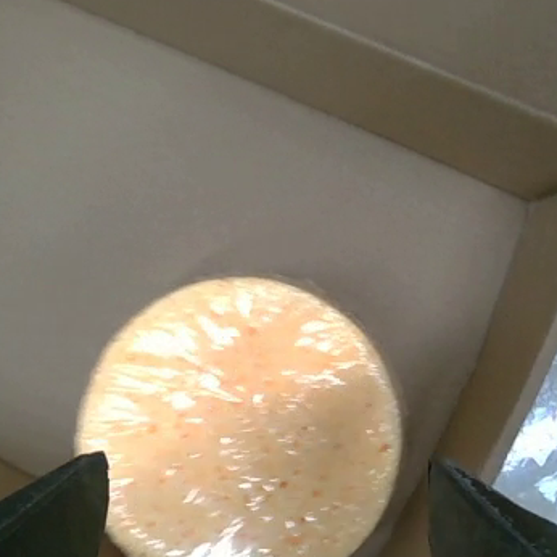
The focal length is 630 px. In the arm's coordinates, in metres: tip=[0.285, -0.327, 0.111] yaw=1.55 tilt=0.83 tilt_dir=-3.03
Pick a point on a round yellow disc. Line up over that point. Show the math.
Round yellow disc: pixel (242, 435)
Spot straight below the gripper: (290, 443)
Offset right in the image ≈ -0.016 m
Offset up in the image ≈ 0.002 m
Image right, in the arm's axes = (cos(yaw), sin(yaw)) = (cos(1.55), sin(1.55)) = (0.021, 1.000)
Image up, in the arm's axes = (-sin(yaw), cos(yaw)) = (-1.000, 0.021)
Move = offset right × image right + offset up × image up = -0.016 × (0.021, 1.000) + 0.002 × (-1.000, 0.021) = (-0.002, -0.016) m
Goal = tip + move = (0.285, -0.327) + (-0.002, -0.016) = (0.283, -0.343) m
Length of the move = √((-0.002)² + (-0.016)²) = 0.016 m
Lined up before the move (within 0.02 m)? 0.016 < 0.02, so yes
